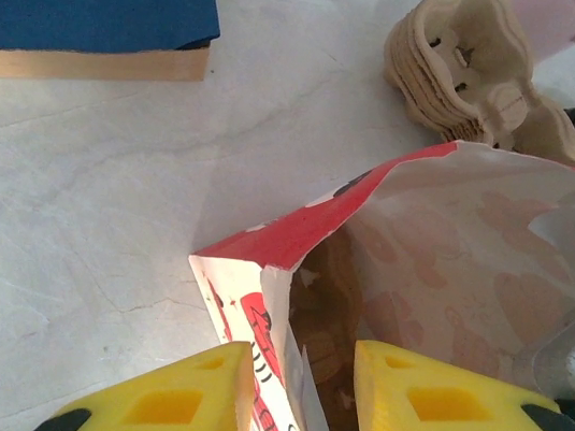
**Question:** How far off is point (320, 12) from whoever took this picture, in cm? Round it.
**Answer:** 39 cm

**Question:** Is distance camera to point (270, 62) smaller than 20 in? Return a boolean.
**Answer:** True

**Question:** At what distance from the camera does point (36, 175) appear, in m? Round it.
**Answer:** 0.31 m

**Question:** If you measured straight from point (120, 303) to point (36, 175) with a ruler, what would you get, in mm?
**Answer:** 113 mm

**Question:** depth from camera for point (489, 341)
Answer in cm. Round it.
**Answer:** 24 cm

